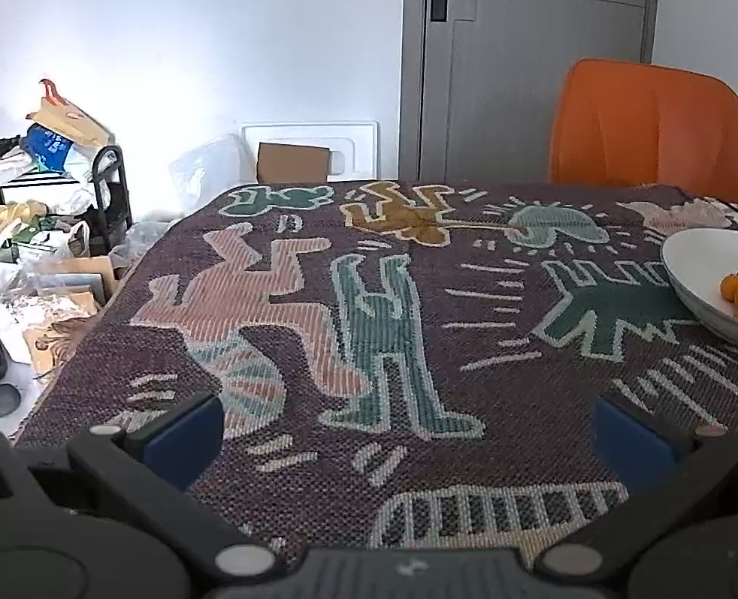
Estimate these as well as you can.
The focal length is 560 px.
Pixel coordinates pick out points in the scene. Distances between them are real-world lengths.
<question>What's the spatial distance between point x=182, y=215 and point x=360, y=55? Tell me briefly.</question>
<answer>approx 2.8 ft</answer>
<question>What's the spatial distance between point x=439, y=360 and point x=449, y=464? Tell me briefly.</question>
<answer>approx 0.3 ft</answer>
<question>What's the spatial distance between point x=546, y=190 and point x=491, y=37? Tell me briefly.</question>
<answer>approx 4.0 ft</answer>
<question>Distance of point x=439, y=360 from the lens? Tell me briefly.</question>
<answer>Its depth is about 1.2 ft.</answer>
